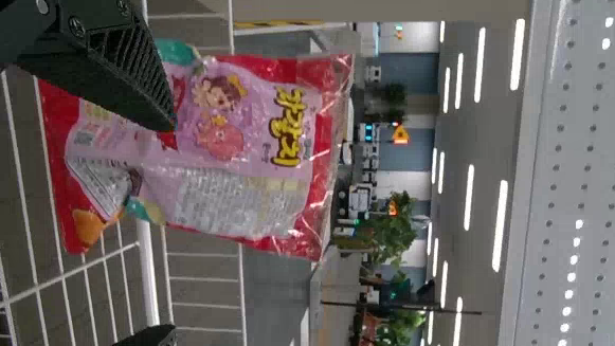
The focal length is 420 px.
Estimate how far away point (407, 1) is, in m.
1.648
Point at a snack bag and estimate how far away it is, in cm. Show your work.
Position in the image: (246, 167)
Opposite edges: (48, 145), (335, 152)
Size in the image = √((335 − 48)² + (152 − 145)²) = 287 px
Actual size ≈ 20.6 cm
Depth = focal length × actual size ÷ size in the image = 420 × 20.6 ÷ 287 = 30.1 cm
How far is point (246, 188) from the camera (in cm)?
31.3
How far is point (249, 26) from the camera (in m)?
2.064
